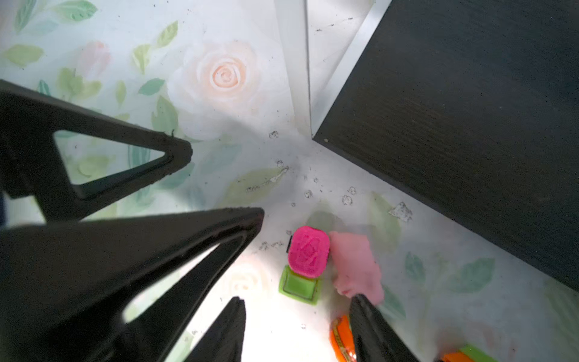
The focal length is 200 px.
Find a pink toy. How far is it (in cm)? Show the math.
Location: (308, 252)
Endpoints: (289, 247), (328, 257)
Size in pixels = sqrt((328 - 289)^2 + (257 - 247)^2) = 40 px
Physical size: about 2.5 cm
Distance from the camera = focal length * physical size / size in pixels = 200 * 2.5 / 40 = 12.5 cm
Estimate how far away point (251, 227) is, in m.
0.094
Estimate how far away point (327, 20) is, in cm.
18.8
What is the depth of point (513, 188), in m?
0.143
